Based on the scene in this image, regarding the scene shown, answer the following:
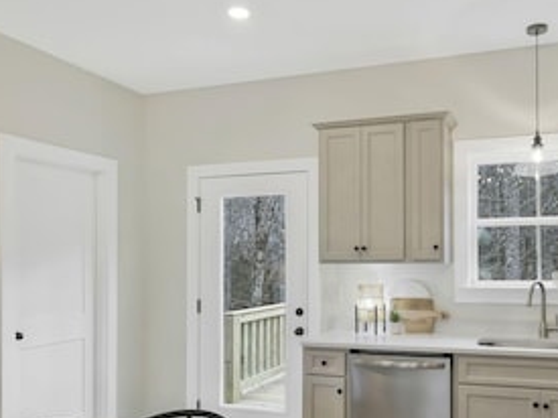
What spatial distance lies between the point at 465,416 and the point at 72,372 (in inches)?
111

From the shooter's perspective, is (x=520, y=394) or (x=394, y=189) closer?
(x=520, y=394)

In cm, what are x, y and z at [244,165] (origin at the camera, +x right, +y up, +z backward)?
(-25, 31, -460)

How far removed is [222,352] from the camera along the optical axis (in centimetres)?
451

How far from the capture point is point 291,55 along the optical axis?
4156 millimetres

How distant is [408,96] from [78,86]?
2380 millimetres

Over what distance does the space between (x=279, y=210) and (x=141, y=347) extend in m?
1.64

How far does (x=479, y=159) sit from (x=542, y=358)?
4.94 feet

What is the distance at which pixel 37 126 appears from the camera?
4.10m

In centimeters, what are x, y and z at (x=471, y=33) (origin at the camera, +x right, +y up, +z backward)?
(122, 107, -368)

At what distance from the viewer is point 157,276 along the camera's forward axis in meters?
4.83

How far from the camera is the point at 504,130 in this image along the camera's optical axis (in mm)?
3832

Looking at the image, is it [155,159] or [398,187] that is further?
[155,159]

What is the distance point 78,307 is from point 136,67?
1813mm

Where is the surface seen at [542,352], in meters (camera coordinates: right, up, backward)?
(1.45, -0.79, -2.95)

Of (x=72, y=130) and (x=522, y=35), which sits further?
(x=72, y=130)

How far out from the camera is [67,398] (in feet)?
13.7

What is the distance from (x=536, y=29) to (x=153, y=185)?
3111 millimetres

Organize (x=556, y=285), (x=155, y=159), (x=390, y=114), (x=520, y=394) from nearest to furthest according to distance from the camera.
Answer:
(x=520, y=394), (x=556, y=285), (x=390, y=114), (x=155, y=159)

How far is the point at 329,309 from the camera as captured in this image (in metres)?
4.16

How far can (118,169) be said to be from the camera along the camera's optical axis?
473 cm

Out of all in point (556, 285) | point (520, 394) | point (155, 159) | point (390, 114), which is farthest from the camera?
point (155, 159)

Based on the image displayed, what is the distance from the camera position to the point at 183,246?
4756 mm
